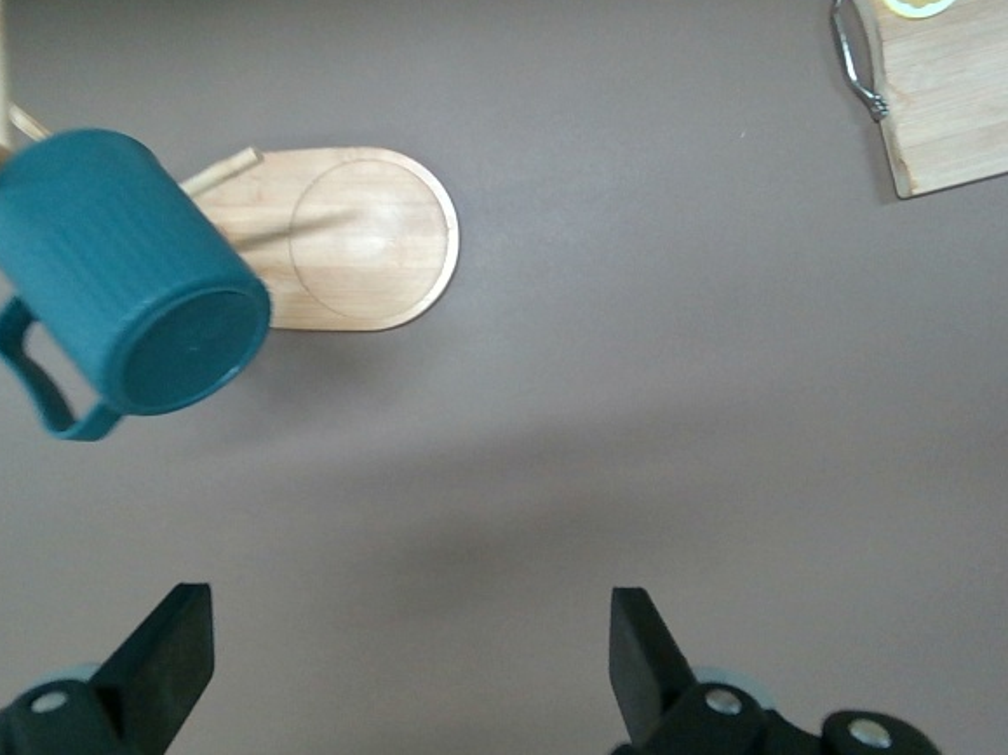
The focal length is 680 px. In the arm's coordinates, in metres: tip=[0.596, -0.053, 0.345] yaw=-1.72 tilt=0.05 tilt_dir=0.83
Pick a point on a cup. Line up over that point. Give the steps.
Cup: pixel (108, 254)
Going straight down, the gripper lands at: (461, 399)
Error right in the picture ≈ -0.118 m
Error up in the picture ≈ 0.092 m
Picture right, in the arm's axes = (cos(yaw), sin(yaw)) = (cos(-1.72), sin(-1.72)) = (-0.149, -0.989)
Picture up, in the arm's axes = (-sin(yaw), cos(yaw)) = (0.989, -0.149)
Move = error right × picture right + error up × picture up = -0.118 × (-0.149, -0.989) + 0.092 × (0.989, -0.149) = (0.109, 0.103) m
Target = tip + move = (0.596, -0.053) + (0.109, 0.103) = (0.705, 0.050) m
Length of the move = √(0.109² + 0.103²) = 0.150 m
Lined up before the move (within 0.02 m)? 0.150 ≥ 0.02, so no
